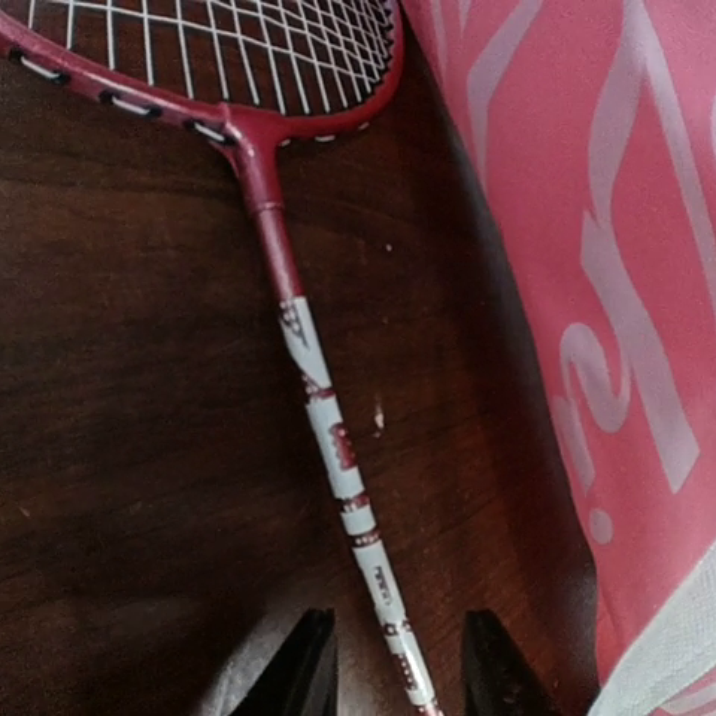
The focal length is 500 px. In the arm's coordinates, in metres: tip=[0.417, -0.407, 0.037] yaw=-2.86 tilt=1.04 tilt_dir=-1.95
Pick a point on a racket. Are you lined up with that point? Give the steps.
Racket: at (254, 75)
Spot straight below the gripper: (322, 617)
Gap right in the image ≈ -0.044 m
Gap up in the image ≈ 0.132 m
Image right, in the arm's axes = (cos(yaw), sin(yaw)) = (cos(-2.86), sin(-2.86)) = (-0.961, -0.278)
Image up, in the arm's axes = (-sin(yaw), cos(yaw)) = (0.278, -0.961)
Move = gap right × image right + gap up × image up = -0.044 × (-0.961, -0.278) + 0.132 × (0.278, -0.961) = (0.079, -0.115) m
New position = tip + move = (0.417, -0.407) + (0.079, -0.115) = (0.496, -0.522) m
Distance to move = √(0.079² + (-0.115)²) = 0.140 m
Lined up (within 0.02 m)? 0.140 ≥ 0.02, so no
